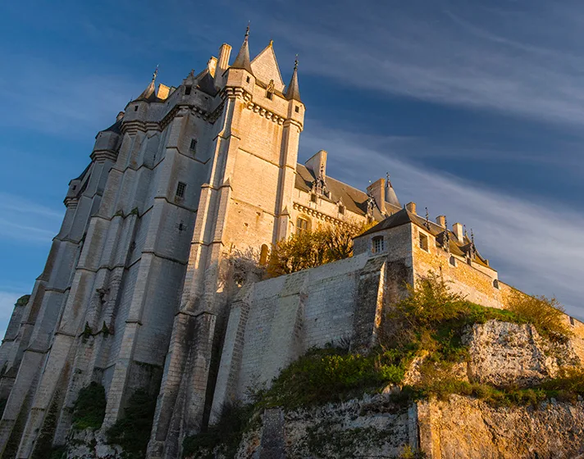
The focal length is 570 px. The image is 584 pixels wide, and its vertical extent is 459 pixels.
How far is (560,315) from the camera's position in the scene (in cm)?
2189

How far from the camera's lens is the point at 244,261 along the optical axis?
26531mm

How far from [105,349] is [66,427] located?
3.69 meters

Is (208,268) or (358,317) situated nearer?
(358,317)

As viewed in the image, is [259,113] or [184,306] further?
[259,113]

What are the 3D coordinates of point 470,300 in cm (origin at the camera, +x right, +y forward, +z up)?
(692, 2205, -275)

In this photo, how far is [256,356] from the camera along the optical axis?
72.1 feet

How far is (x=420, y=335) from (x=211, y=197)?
13.2 meters

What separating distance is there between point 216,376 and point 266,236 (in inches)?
315

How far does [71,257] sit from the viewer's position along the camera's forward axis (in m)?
36.0

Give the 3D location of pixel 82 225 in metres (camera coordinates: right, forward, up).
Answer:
(-13.57, 36.78, 0.24)

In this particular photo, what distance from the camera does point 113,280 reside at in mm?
28766

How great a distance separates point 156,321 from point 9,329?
17.6 meters

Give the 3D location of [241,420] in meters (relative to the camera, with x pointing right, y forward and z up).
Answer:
(-1.78, 20.05, -6.73)

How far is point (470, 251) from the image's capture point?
37500mm

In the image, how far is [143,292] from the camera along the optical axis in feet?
86.2

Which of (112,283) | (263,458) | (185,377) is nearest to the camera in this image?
(263,458)

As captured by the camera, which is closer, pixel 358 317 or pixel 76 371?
pixel 358 317

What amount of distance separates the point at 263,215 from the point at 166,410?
35.4 ft

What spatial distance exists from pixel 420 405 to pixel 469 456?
185 cm

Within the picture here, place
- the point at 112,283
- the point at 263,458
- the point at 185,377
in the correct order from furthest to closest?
the point at 112,283, the point at 185,377, the point at 263,458

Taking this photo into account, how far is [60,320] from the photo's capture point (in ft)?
100

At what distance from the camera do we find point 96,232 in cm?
3192
